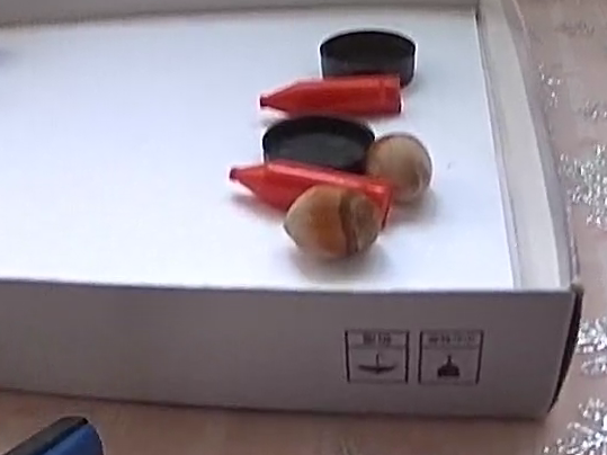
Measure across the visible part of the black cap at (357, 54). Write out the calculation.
Physical size: about 3.5 cm
Edges: (320, 50), (415, 61)
Size in pixels = sqrt((415 - 320)^2 + (61 - 50)^2) = 96 px
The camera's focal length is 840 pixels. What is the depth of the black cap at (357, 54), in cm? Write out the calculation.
Depth = focal length * physical size / size in pixels = 840 * 3.5 / 96 = 30.6 cm
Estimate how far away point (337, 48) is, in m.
0.300
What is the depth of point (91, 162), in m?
0.255
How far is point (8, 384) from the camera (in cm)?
17.3
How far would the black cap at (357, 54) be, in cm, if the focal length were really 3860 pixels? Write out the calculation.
Depth = focal length * physical size / size in pixels = 3860 * 3.5 / 96 = 140.7 cm
